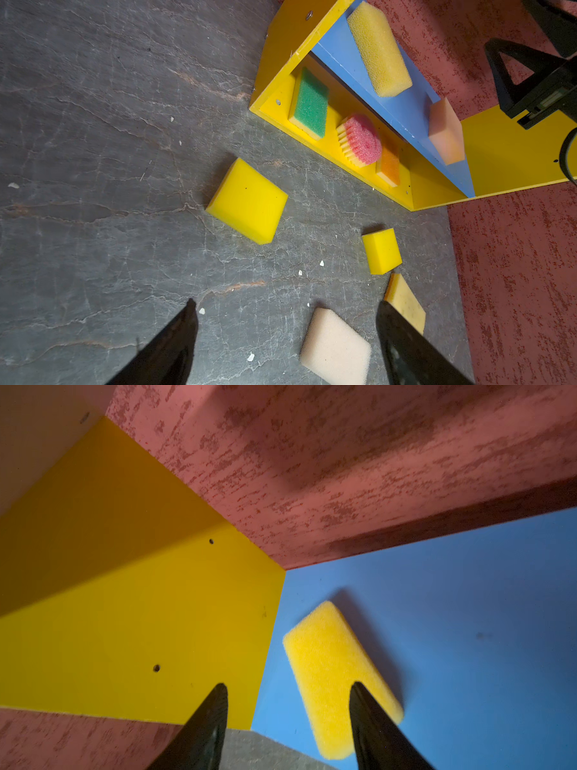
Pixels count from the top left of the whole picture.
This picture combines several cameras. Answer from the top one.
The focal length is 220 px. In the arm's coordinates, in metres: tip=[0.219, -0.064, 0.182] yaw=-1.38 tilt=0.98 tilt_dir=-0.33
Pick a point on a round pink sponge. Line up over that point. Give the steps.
Round pink sponge: pixel (361, 140)
Spot straight below the gripper: (184, 291)
Gap right in the picture ~ 0.279 m
Gap up in the picture ~ 0.247 m
Picture right, in the arm's axes = (cos(yaw), sin(yaw)) = (cos(-1.38), sin(-1.38)) = (0.190, -0.982)
Picture up, in the arm's axes = (-sin(yaw), cos(yaw)) = (0.982, 0.190)
Move = gap right * picture right + gap up * picture up = 0.279 * (0.190, -0.982) + 0.247 * (0.982, 0.190) = (0.296, -0.227) m
Target = tip + move = (0.219, -0.064) + (0.296, -0.227) = (0.515, -0.291) m
Length of the move = sqrt(0.296**2 + (-0.227)**2) = 0.373 m
Already lined up (within 0.02 m)? 0.373 >= 0.02, so no
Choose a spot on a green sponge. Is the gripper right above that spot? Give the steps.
Green sponge: pixel (309, 105)
Spot straight below the gripper: (184, 291)
Gap right in the picture ~ 0.161 m
Gap up in the picture ~ 0.280 m
Picture right, in the arm's axes = (cos(yaw), sin(yaw)) = (cos(-1.38), sin(-1.38)) = (0.190, -0.982)
Picture up, in the arm's axes = (-sin(yaw), cos(yaw)) = (0.982, 0.190)
Move = gap right * picture right + gap up * picture up = 0.161 * (0.190, -0.982) + 0.280 * (0.982, 0.190) = (0.306, -0.105) m
Target = tip + move = (0.219, -0.064) + (0.306, -0.105) = (0.525, -0.169) m
Length of the move = sqrt(0.306**2 + (-0.105)**2) = 0.324 m
Lined up (within 0.02 m)? 0.324 >= 0.02, so no
